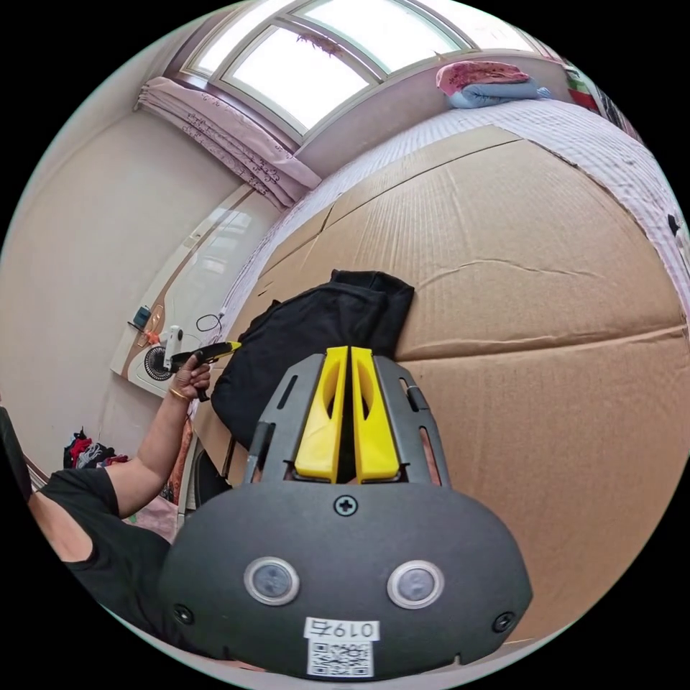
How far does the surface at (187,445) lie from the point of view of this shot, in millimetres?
1057 mm
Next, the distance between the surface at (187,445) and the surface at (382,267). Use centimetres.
160 cm
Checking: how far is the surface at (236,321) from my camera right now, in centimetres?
106 cm
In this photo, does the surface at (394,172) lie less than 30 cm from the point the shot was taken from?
no
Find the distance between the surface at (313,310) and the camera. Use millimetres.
437 mm
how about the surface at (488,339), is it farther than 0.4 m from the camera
no
